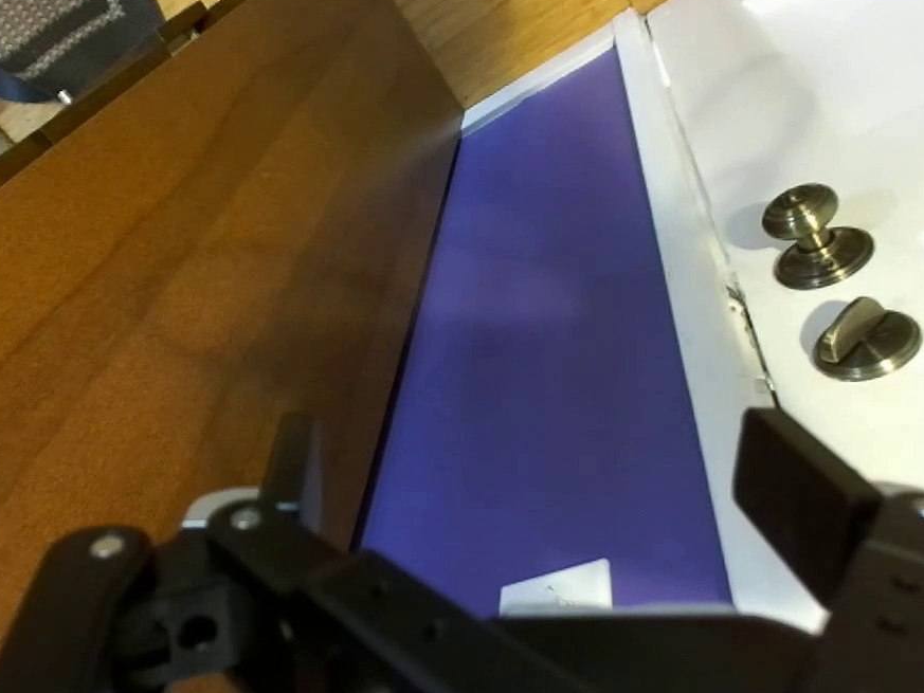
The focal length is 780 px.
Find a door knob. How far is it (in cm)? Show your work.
Position in the image: (829, 254)
Edges: (805, 184), (830, 283)
Size in pixels = sqrt((830 - 805)^2 + (283 - 184)^2) = 102 px
Actual size: about 7.7 cm
Distance from the camera = focal length * actual size / size in pixels = 780 * 7.7 / 102 = 58.9 cm
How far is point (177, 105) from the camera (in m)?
0.713
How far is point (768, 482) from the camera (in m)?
0.147
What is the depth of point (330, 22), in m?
1.133
